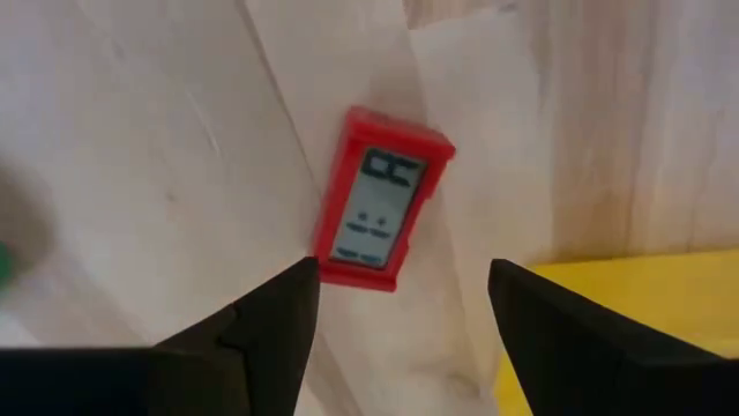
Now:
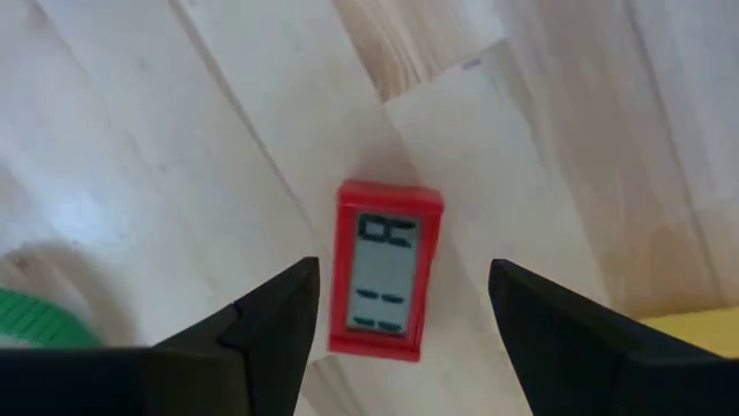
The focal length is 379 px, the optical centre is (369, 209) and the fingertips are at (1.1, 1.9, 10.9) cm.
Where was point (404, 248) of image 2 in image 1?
[402, 186]
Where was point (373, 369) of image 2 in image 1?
[349, 297]
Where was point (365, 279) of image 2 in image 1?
[358, 213]
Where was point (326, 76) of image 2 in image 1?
out of view
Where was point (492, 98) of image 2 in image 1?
[514, 47]
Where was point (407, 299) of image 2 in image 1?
[392, 235]
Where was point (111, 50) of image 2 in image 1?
out of view
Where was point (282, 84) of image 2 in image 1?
out of view
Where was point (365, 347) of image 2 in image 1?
[345, 277]
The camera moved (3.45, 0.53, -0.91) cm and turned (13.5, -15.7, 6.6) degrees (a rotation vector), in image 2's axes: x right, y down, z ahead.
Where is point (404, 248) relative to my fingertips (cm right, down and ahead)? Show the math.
Match in image 1: (402, 186)
Lens distortion: small
Without the rotation = (402, 186) rotated by (-13.5, 15.7, -6.6) degrees = (516, 267)
Parallax in x = 516 − 404 = 112 px
Pixels from centre = 516 − 369 = 147 px
Depth = (focal length × move right − pixels from centre × move ahead) / parallax = (379 × 3.45 − 147 × (-0.91)) / 112 = (1307.55 − (-133.77)) / 112 = 1441.32 / 112 = 12.9 cm
Right of the camera = (x − centre x) × depth / focal length = (404 − 369) × 12.9 / 379 = 1.2 cm
Down from the camera = (y − centre y) × depth / focal length = (248 − 209) × 12.9 / 379 = 1.3 cm
Offset = (right, down, depth) − fingertips = (1.2, 1.3, 12.9) − (1.1, 1.9, 10.9) = (0.1, -0.6, 2.0) cm
Between the fingers? no
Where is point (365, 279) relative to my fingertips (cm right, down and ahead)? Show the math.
Match in image 1: (358, 213)
Lens distortion: small
Without the rotation = (358, 213) rotated by (-13.5, 15.7, -6.6) degrees = (471, 301)
Parallax in x = 471 − 365 = 106 px
Pixels from centre = 471 − 369 = 102 px
Depth = (focal length × move right − pixels from centre × move ahead) / parallax = (379 × 3.45 − 102 × (-0.91)) / 106 = (1307.55 − (-92.82)) / 106 = 1400.37 / 106 = 13.2 cm
Right of the camera = (x − centre x) × depth / focal length = (365 − 369) × 13.2 / 379 = -0.1 cm
Down from the camera = (y − centre y) × depth / focal length = (279 − 209) × 13.2 / 379 = 2.4 cm
Offset = (right, down, depth) − fingertips = (-0.1, 2.4, 13.2) − (1.1, 1.9, 10.9) = (-1.2, 0.5, 2.3) cm
Between the fingers? no
